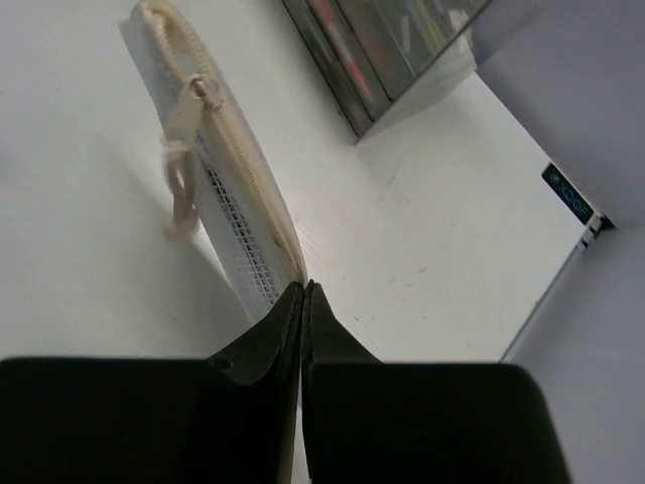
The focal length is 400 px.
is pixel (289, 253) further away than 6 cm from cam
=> yes
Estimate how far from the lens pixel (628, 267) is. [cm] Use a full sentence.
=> Relative to the camera, pixel (628, 267) sits at a depth of 56.0 cm.
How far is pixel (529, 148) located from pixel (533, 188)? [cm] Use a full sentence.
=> Measured point to point, pixel (529, 148) and pixel (533, 188) are 6.2 cm apart.
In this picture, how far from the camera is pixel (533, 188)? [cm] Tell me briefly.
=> Measured from the camera, pixel (533, 188) is 59.1 cm away.
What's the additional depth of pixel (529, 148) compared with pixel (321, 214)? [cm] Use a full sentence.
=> Along the optical axis, pixel (529, 148) lies beyond pixel (321, 214) by 10.8 cm.
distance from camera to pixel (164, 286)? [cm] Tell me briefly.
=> Pixel (164, 286) lies at roughly 43.2 cm from the camera.
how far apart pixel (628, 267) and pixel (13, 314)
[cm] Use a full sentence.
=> The direct distance between pixel (628, 267) and pixel (13, 314) works out to 76.8 cm.
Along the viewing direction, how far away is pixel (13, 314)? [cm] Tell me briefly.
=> The distance between the lens and pixel (13, 314) is 39.1 cm.
